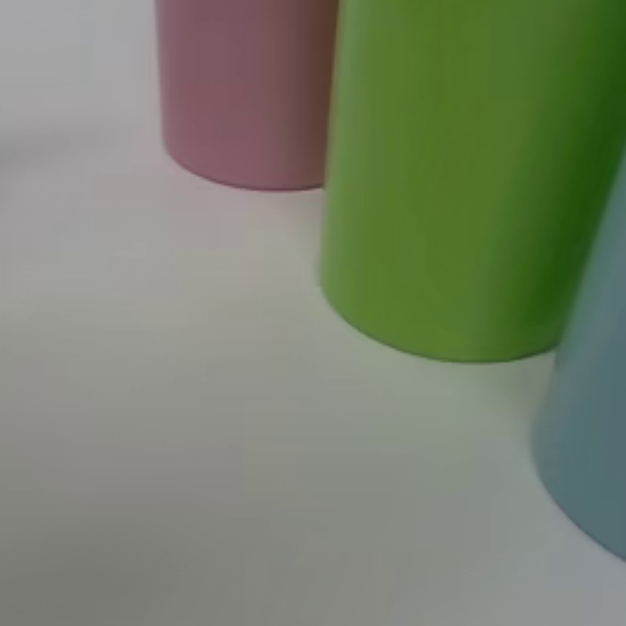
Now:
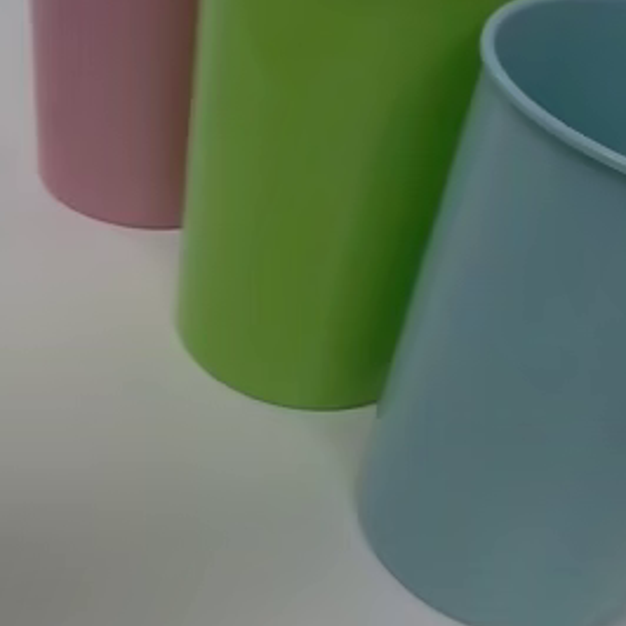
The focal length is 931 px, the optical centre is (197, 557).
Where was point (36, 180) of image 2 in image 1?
[161, 152]
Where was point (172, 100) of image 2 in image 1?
[306, 46]
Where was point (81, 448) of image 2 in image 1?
[229, 413]
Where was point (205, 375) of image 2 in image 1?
[355, 333]
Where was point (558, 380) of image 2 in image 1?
out of view
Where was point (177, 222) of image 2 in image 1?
[319, 179]
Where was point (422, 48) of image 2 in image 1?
out of view
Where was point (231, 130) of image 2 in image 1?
[385, 52]
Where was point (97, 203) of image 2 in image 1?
[227, 168]
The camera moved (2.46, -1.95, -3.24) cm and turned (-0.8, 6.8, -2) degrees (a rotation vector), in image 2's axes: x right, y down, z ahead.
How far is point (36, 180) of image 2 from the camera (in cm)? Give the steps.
In image 1: (161, 152)
Lens distortion: small
Corrected for the turn = (161, 152) rotated by (0.8, -6.8, 2) degrees = (63, 129)
Shift in y = 129 - 180 = -51 px
Pixels from centre = 129 - 557 = -428 px
Depth = (focal length * move down - pixels from centre * move ahead) / shift = (931 * (-1.95) - (-428) * (-3.24)) / (-51) = (-1815.45 - 1386.72) / (-51) = -3202.17 / (-51) = 62.8 cm
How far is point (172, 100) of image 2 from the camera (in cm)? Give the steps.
In image 1: (306, 46)
Lens distortion: too large to triangulate
Depth ~ 54.5 cm
